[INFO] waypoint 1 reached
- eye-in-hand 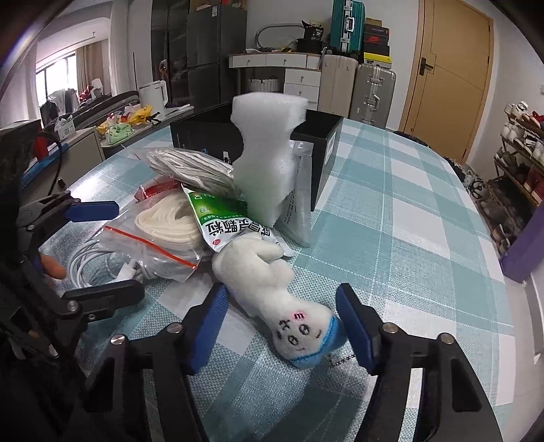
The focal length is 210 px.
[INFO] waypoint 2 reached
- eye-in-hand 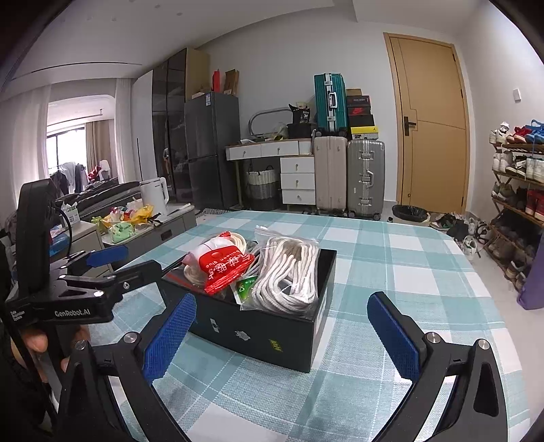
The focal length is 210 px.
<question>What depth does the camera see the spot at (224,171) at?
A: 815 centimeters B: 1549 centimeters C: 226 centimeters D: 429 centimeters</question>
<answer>C</answer>
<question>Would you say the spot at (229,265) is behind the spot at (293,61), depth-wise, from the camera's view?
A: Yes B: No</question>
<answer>B</answer>
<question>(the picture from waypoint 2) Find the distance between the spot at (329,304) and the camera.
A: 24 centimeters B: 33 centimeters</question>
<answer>A</answer>
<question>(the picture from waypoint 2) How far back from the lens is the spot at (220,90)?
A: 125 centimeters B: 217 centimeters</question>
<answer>B</answer>
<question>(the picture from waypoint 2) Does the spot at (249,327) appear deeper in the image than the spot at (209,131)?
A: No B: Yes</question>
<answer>A</answer>
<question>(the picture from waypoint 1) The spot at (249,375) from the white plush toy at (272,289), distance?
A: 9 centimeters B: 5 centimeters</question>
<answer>B</answer>
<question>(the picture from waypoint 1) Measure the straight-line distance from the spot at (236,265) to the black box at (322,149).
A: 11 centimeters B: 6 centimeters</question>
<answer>A</answer>
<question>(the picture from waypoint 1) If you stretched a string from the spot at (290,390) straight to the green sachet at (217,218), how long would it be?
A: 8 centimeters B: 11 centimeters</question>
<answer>B</answer>
